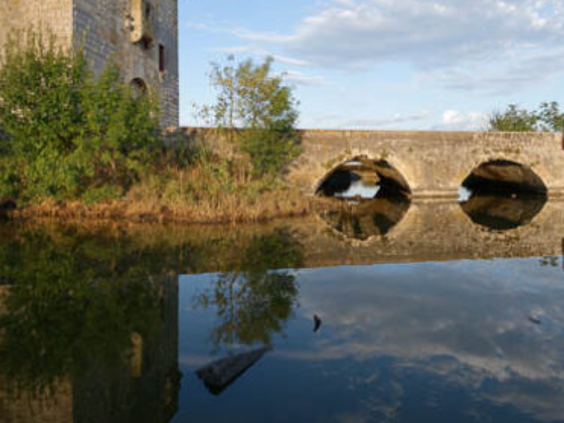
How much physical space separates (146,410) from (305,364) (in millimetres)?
1382

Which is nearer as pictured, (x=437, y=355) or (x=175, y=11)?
(x=437, y=355)

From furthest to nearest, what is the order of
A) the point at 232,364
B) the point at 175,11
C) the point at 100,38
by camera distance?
the point at 175,11 → the point at 100,38 → the point at 232,364

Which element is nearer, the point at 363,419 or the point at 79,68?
the point at 363,419

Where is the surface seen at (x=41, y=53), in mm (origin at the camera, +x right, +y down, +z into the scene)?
(-6386, -4203, 13030)

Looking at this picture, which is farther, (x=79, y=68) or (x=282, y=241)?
(x=79, y=68)

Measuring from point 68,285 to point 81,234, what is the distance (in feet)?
13.6

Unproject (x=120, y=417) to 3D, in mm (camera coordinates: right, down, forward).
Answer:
(-1048, 1325, 3358)

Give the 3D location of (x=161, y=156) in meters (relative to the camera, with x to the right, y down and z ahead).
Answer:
(-3.71, -1.70, 15.34)

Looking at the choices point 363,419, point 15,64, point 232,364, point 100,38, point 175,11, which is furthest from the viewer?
point 175,11

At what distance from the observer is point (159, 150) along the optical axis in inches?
605

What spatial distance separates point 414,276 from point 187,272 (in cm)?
336

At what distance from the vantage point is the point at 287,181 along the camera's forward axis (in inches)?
714

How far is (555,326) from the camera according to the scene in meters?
5.39

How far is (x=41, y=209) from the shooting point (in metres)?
12.9

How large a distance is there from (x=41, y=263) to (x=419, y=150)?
15604mm

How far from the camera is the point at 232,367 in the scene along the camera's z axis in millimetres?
4098

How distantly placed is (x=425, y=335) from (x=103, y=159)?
32.1ft

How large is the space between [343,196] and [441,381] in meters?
21.2

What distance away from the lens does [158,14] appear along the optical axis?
21573 millimetres

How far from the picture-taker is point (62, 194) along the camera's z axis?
12886 millimetres

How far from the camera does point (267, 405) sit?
3.61 metres

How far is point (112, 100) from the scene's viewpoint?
12437 mm
